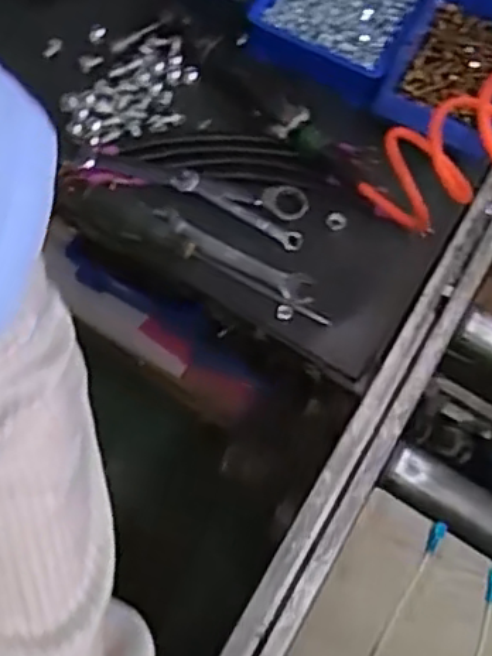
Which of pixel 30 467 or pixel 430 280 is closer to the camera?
pixel 30 467

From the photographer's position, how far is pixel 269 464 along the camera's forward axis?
4.239 feet

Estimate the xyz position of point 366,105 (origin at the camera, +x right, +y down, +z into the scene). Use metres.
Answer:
(0.116, -0.213, 0.747)

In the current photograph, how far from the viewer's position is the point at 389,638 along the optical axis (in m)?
0.644

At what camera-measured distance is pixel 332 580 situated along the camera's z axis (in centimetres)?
65.4

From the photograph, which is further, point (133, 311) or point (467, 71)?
point (133, 311)

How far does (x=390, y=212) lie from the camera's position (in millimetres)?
700

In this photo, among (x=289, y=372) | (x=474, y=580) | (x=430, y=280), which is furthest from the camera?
(x=289, y=372)

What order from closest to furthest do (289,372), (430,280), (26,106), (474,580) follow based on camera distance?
(26,106) → (474,580) → (430,280) → (289,372)

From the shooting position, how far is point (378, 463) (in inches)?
26.80

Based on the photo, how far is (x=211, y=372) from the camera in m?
1.059

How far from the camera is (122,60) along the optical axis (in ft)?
2.545

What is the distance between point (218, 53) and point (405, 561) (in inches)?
19.00

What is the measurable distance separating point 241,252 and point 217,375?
1.181 feet

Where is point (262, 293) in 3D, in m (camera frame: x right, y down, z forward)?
(0.014, -0.032, 0.706)

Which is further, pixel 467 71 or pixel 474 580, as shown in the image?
pixel 467 71

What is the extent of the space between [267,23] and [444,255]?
0.276m

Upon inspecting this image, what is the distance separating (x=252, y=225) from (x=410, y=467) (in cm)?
24.3

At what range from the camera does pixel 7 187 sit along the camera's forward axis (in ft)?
0.997

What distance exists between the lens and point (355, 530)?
0.661m

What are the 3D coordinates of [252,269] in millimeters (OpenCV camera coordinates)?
(6, -54, 718)

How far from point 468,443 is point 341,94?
1.342ft

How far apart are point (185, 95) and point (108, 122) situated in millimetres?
82
